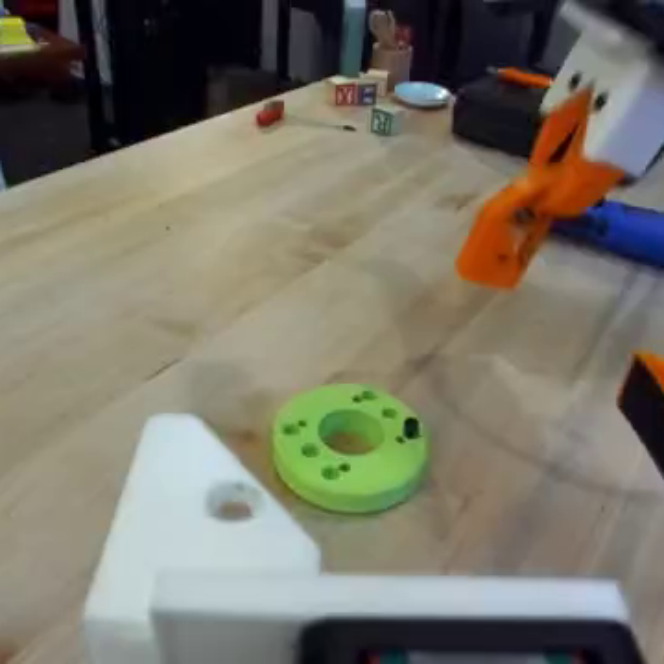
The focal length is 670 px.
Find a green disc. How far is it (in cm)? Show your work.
Position in the image: (347, 432)
Edges: (273, 448), (426, 448)
Apparent span = 426 − 273 = 153 px
Actual span ≈ 8.5 cm
Distance = focal length × actual span / apparent span = 670 × 8.5 / 153 = 37.2 cm
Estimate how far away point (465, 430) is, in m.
0.42
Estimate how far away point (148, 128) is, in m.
2.60
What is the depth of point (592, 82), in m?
0.36
